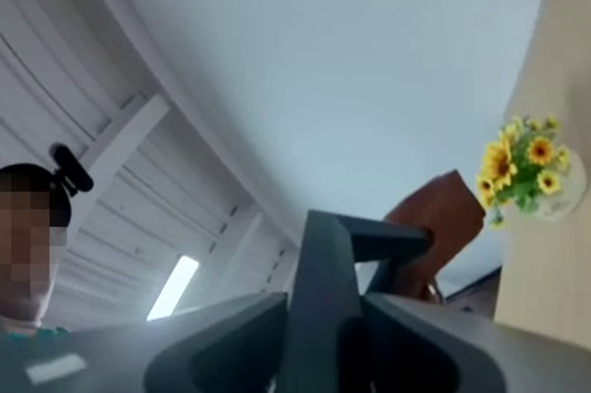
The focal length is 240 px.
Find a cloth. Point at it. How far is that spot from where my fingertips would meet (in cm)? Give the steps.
Where the fingertips would meet: at (310, 296), depth ≈ 10.7 cm
Cloth: at (436, 221), depth ≈ 18.5 cm
Forward = object depth - fingertip depth = 18.5 - 10.7 = 7.8 cm
Right of the fingertips ≈ 9.7 cm
Down from the fingertips ≈ -2.2 cm
Distance = √(forward² + right² + down²) = √(7.8² + 9.7² + (-2.2)²) = 12.6 cm
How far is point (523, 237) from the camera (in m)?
0.444
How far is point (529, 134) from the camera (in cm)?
31.6
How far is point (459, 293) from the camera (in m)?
2.869
